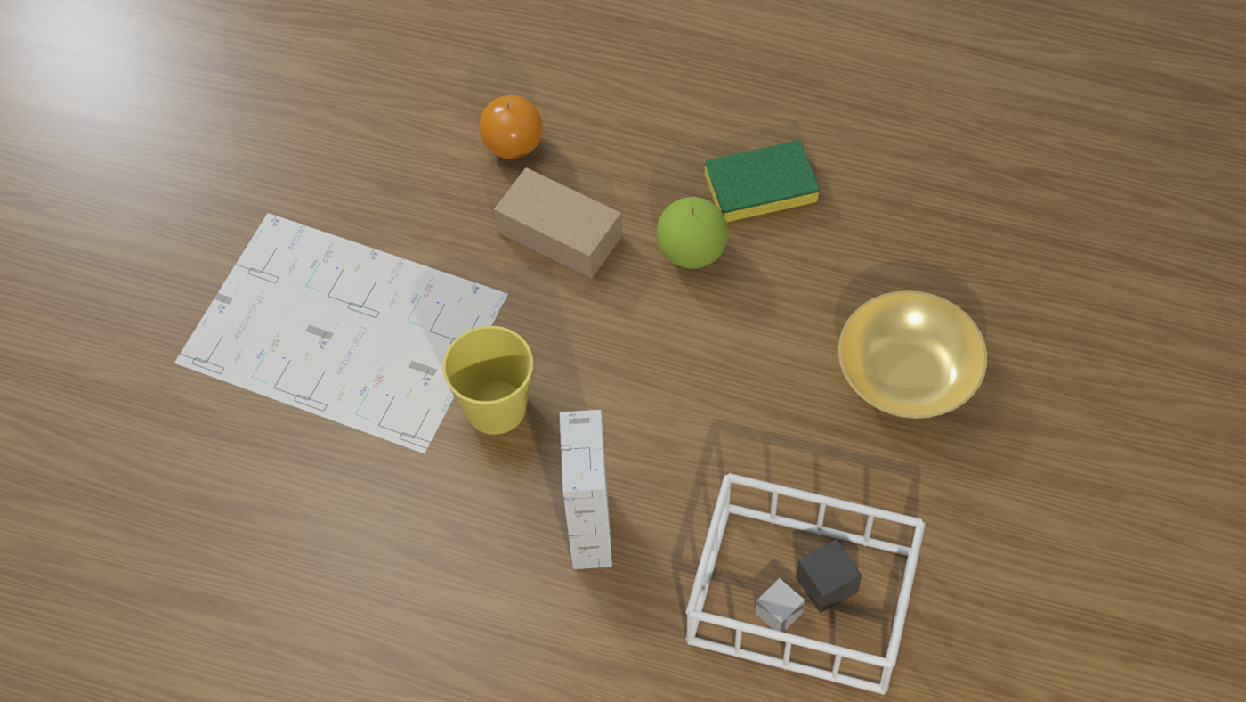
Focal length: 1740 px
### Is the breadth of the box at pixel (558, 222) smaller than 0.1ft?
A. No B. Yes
A

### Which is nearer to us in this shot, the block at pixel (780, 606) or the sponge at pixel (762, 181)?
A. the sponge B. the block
B

